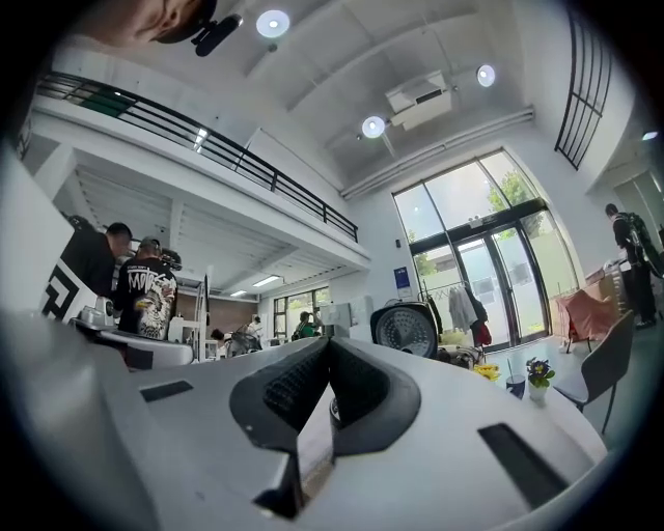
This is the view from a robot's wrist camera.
<question>Need the farther of the lid at (406,329) and pixel (233,174) from the camera. Reply in plain English.</question>
<answer>The farther one is pixel (233,174).</answer>
<question>Are the camera and pixel (417,213) separated by more than 7.8 meters?</question>
<answer>no</answer>
<question>Give me the range from the camera to pixel (363,227). Give it in meters. Reply in plain English.</question>
<answer>Estimated at 4.31 meters.</answer>
